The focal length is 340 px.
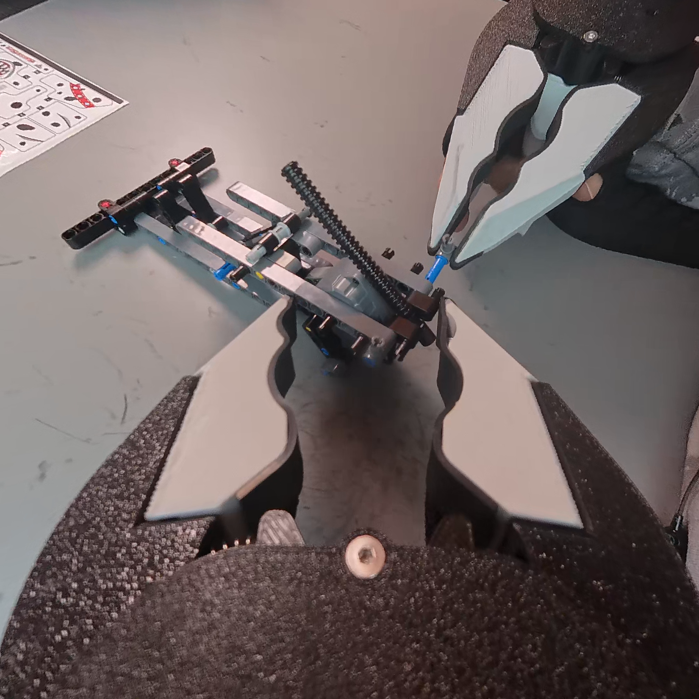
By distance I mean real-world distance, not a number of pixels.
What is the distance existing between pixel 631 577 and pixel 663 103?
0.599ft

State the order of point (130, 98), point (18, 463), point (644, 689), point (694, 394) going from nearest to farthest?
point (644, 689), point (18, 463), point (694, 394), point (130, 98)

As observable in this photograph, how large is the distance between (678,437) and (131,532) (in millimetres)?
261

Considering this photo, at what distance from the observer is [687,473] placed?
17.7 centimetres

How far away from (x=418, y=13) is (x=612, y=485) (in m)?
0.506

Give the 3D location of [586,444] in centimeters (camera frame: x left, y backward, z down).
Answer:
(-5.2, -7.3, 2.0)

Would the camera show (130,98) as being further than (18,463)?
Yes

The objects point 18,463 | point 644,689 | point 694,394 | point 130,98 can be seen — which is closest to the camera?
point 644,689

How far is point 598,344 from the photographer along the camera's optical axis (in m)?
0.209

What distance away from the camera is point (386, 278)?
140mm

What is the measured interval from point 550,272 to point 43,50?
16.26 inches

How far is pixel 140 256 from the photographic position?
0.201 metres

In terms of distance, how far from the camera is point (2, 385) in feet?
0.542

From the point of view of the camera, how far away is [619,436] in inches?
7.27

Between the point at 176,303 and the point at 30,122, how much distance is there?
17.7cm

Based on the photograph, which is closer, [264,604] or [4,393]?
[264,604]

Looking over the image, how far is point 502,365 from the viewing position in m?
0.096

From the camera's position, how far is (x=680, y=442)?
0.187 meters

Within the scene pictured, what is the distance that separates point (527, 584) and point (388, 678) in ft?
0.074

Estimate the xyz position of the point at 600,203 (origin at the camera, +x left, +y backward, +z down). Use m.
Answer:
(-0.186, -0.237, -0.109)

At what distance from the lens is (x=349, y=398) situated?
17.9 centimetres

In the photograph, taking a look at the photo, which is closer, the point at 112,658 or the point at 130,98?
the point at 112,658

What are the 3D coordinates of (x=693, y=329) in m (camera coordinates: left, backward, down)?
(-0.238, -0.221, -0.015)
